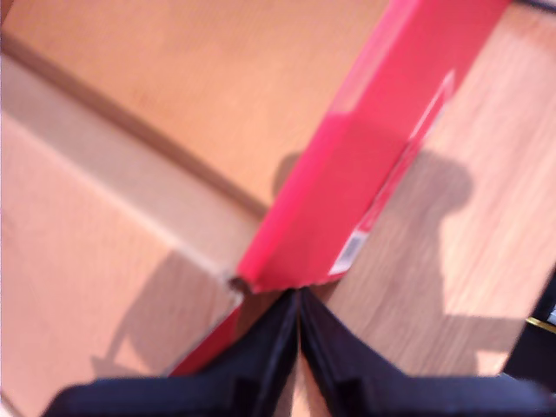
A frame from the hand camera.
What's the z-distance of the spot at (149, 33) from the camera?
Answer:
Close to 25.5 centimeters.
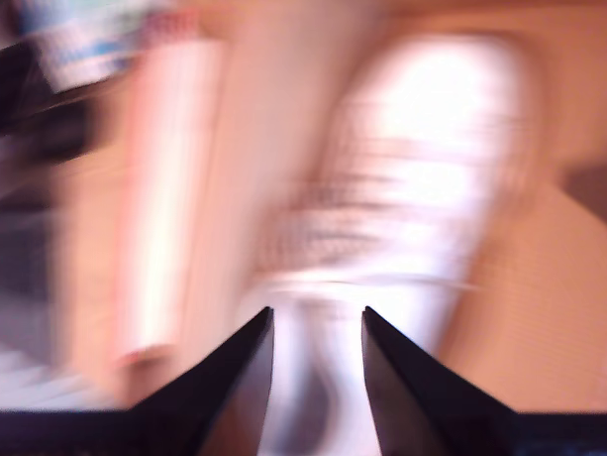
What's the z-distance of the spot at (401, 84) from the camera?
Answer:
Close to 26.1 centimeters.
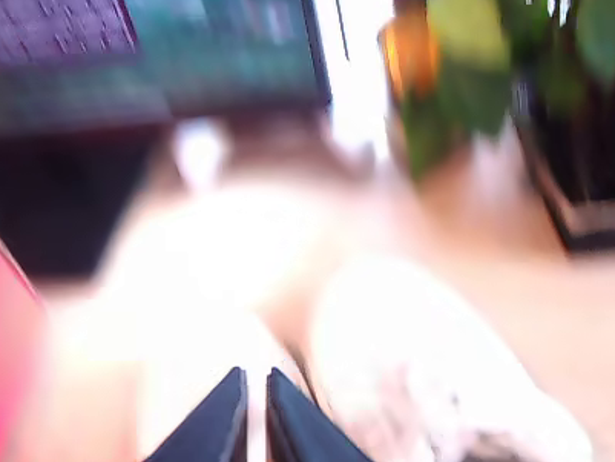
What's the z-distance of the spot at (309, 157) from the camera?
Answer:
Close to 56.8 centimeters.
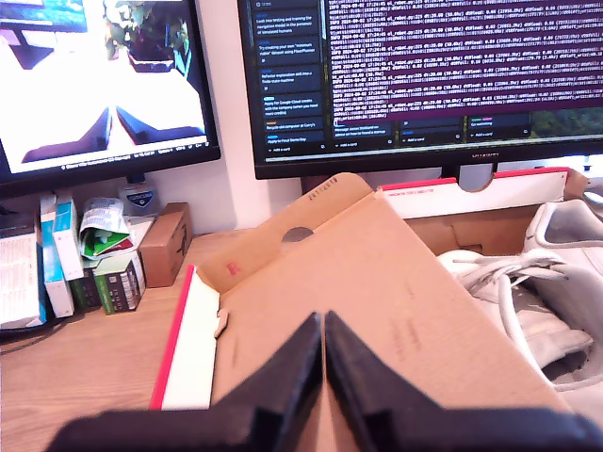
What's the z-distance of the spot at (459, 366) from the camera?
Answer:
Close to 20.6 centimeters.
